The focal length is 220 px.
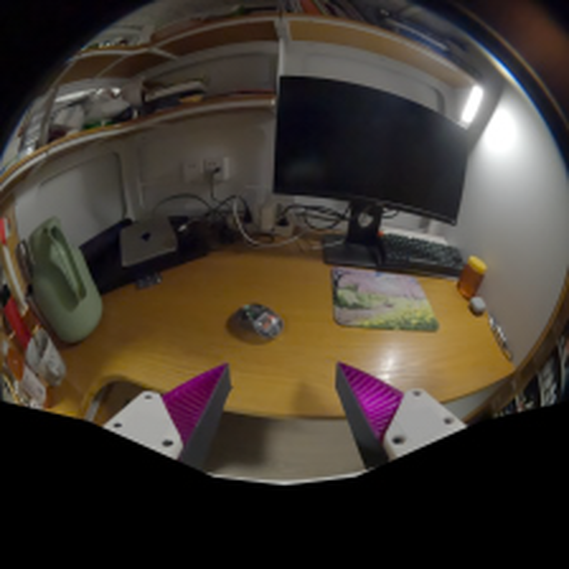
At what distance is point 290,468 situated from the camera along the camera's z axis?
0.78 metres

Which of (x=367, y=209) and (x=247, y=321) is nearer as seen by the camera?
(x=247, y=321)

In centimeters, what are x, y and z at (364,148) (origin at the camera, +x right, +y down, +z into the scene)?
(19.2, -32.5, 43.8)

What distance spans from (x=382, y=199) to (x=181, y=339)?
1.868 ft

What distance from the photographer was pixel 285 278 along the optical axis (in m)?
0.55

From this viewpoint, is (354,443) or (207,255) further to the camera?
(354,443)

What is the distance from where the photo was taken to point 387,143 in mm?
419

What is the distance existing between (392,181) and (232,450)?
1.26 metres

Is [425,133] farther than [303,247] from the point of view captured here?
No

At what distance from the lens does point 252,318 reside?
1.322 ft

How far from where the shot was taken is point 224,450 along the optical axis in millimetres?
832

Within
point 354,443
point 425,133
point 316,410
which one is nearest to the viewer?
point 316,410

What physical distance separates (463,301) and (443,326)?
187 millimetres

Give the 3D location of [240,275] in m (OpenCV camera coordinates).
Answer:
(-0.113, -0.020, 0.552)

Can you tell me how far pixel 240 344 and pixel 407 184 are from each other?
55.3 cm

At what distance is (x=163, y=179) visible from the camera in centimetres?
74.3

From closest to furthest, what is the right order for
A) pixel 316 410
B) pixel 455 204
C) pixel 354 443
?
pixel 316 410, pixel 455 204, pixel 354 443

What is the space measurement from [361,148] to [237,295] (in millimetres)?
460

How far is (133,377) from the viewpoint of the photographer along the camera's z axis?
29.4cm

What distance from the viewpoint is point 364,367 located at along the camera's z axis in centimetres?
35.5

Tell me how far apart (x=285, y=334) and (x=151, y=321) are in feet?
0.93

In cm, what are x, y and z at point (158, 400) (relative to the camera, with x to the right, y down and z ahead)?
(-6.6, 6.1, 9.0)

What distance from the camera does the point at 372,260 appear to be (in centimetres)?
63.1
